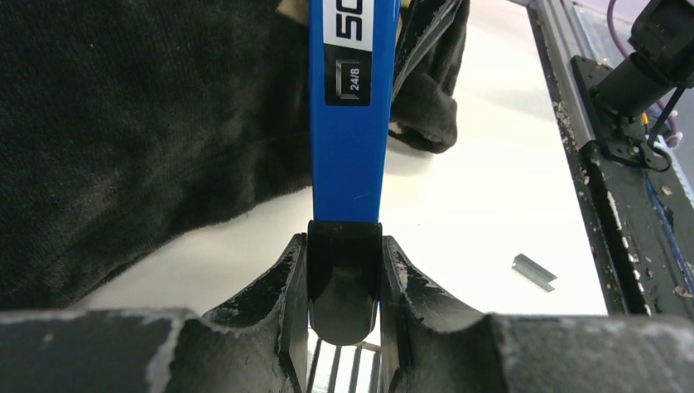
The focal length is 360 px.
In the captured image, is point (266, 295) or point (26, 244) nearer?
point (266, 295)

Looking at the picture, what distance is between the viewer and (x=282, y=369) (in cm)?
7.0

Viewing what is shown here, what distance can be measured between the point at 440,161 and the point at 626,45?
0.517 m

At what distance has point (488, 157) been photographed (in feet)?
1.182

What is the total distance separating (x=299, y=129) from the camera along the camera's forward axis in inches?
8.93

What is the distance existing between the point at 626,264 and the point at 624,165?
140mm

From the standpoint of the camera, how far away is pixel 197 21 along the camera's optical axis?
15.4 cm

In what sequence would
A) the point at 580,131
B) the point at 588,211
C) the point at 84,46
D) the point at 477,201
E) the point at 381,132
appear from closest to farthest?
1. the point at 381,132
2. the point at 84,46
3. the point at 477,201
4. the point at 588,211
5. the point at 580,131

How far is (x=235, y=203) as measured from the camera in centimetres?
22.2

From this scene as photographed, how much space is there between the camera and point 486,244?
300 millimetres

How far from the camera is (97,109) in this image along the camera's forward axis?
0.454 feet

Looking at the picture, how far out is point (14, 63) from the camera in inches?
4.54

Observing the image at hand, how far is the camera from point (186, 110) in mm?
169

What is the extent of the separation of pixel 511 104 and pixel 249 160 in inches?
13.28

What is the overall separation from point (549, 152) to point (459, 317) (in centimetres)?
38.8

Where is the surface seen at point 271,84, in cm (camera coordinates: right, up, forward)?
(-4.3, 6.3, 20.1)

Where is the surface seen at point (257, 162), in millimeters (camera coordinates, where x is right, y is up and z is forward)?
(-56, 21, 224)

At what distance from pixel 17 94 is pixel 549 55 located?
61.3 centimetres

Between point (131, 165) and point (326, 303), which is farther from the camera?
point (131, 165)

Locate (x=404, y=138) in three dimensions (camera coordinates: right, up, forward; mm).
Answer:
(54, 54, 335)

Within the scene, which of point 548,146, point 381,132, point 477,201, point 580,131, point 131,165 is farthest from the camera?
point 580,131

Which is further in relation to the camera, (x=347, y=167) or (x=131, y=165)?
(x=131, y=165)

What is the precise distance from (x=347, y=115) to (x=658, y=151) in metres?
0.502
